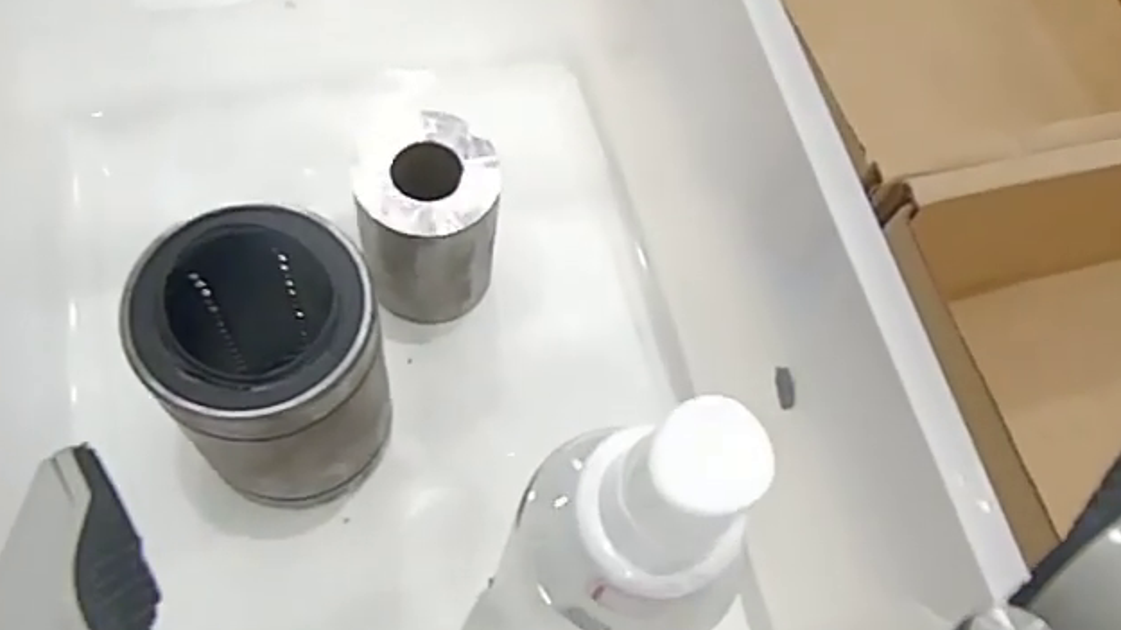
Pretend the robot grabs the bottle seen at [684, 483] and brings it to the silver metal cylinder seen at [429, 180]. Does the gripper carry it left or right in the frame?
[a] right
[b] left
[b]
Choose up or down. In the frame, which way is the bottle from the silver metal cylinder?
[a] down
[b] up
[a]
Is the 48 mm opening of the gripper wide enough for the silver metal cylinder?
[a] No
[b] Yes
[b]
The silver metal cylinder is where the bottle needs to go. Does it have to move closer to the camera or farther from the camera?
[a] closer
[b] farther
[b]
